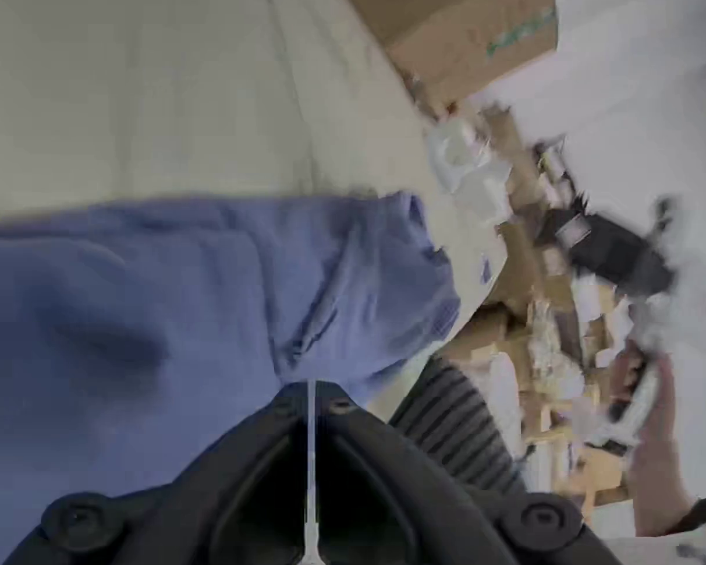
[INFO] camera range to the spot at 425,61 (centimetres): 73.8
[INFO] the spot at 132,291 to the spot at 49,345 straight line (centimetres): 4.7
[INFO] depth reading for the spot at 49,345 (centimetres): 9.4
